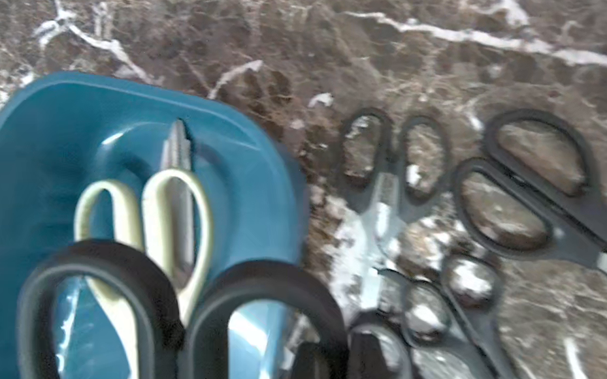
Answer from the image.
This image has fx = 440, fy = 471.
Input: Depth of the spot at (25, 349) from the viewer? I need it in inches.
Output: 4.1
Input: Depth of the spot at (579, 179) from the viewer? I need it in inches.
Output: 8.2
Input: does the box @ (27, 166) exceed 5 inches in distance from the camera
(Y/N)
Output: Y
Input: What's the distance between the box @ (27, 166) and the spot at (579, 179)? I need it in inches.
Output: 11.0
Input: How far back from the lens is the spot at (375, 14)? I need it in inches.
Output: 8.9
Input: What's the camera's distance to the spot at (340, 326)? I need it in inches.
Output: 3.6
